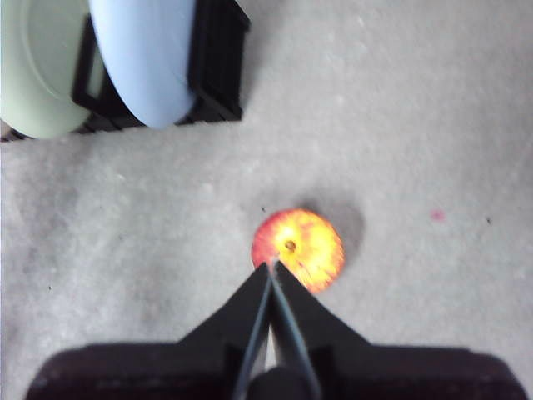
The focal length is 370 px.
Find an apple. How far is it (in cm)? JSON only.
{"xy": [295, 237], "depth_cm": 29.9}
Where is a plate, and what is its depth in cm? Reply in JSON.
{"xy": [143, 37], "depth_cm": 27.8}
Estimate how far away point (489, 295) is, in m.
0.30
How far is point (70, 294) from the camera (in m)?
0.46
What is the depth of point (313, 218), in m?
0.30
